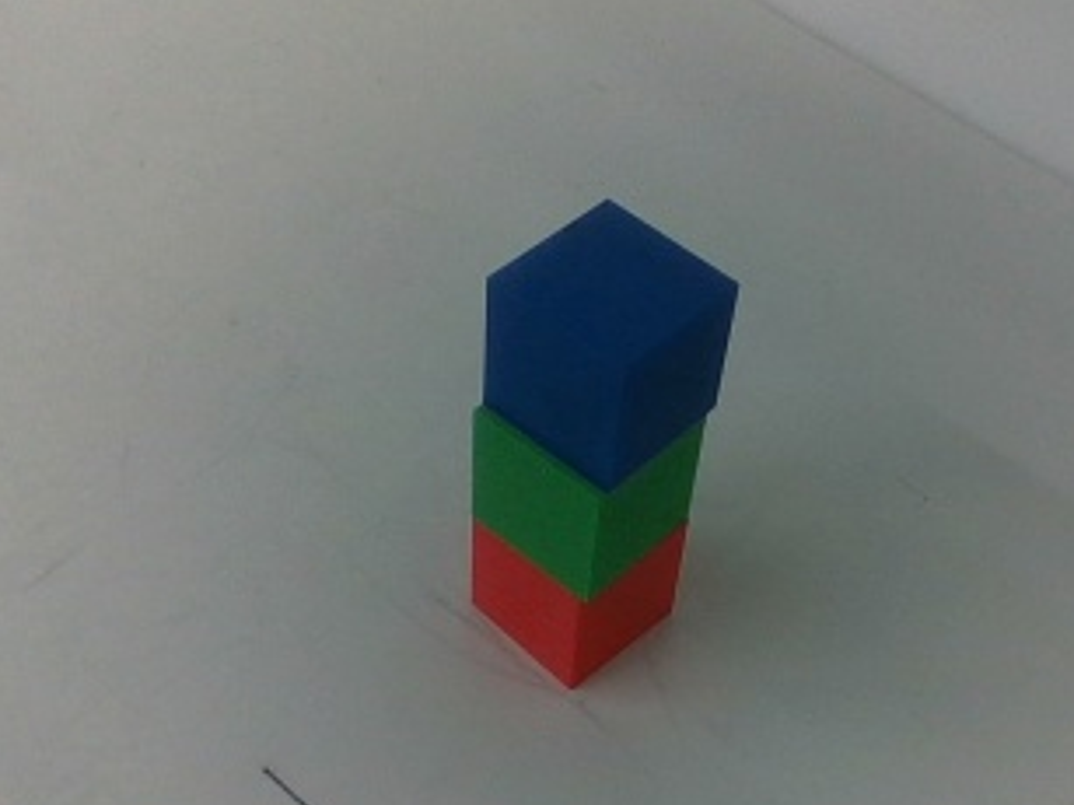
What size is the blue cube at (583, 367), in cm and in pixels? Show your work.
Real span ≈ 6.7 cm
Opposite edges: (536, 439), (670, 238)
Span in the image = √((670 − 536)² + (439 − 238)²) = 242 px
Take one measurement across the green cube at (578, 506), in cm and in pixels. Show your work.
Real span ≈ 6.6 cm
Opposite edges: (475, 498), (687, 516)
Span in the image = √((687 − 475)² + (516 − 498)²) = 213 px
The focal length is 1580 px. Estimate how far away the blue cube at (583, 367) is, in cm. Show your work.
Depth = focal length × real span ÷ span in the image = 1580 × 6.7 ÷ 242 = 43.7 cm
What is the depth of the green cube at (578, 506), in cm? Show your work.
Depth = focal length × real span ÷ span in the image = 1580 × 6.6 ÷ 213 = 49.0 cm
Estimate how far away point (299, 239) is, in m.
0.636
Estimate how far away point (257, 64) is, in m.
0.696
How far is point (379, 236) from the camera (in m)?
0.642
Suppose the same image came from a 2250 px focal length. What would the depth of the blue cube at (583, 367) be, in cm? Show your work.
Depth = focal length × real span ÷ span in the image = 2250 × 6.7 ÷ 242 = 62.3 cm
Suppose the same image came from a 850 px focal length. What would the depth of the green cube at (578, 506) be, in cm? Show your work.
Depth = focal length × real span ÷ span in the image = 850 × 6.6 ÷ 213 = 26.3 cm
